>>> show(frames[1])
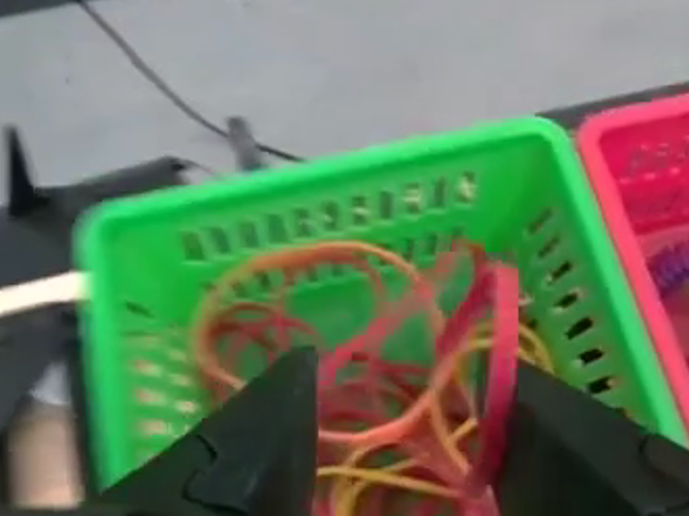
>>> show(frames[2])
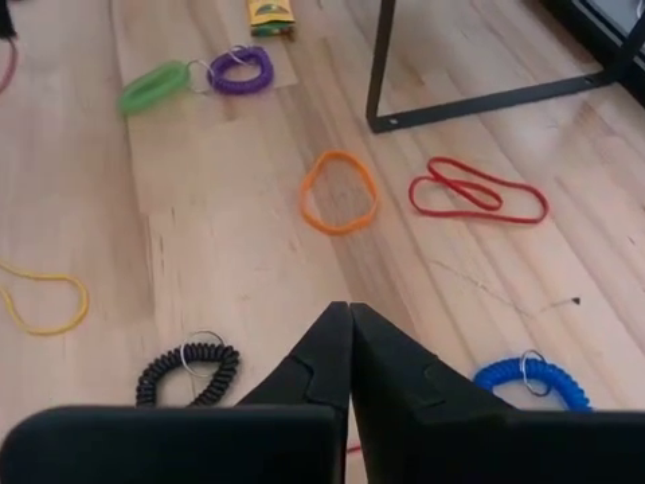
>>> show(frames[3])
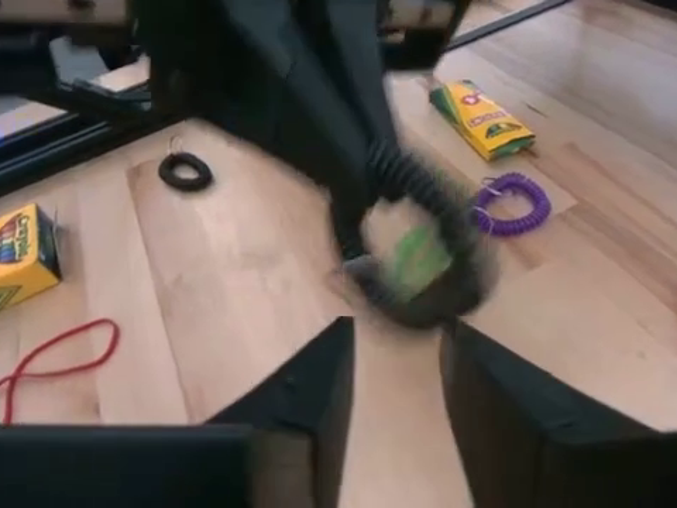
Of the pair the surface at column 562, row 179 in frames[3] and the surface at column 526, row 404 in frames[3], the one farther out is the surface at column 562, row 179 in frames[3].
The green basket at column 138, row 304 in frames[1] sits 0.16 m from the camera.
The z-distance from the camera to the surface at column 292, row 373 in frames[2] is 0.07 m.
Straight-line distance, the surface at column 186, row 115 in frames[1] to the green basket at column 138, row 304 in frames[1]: 1.28 m.
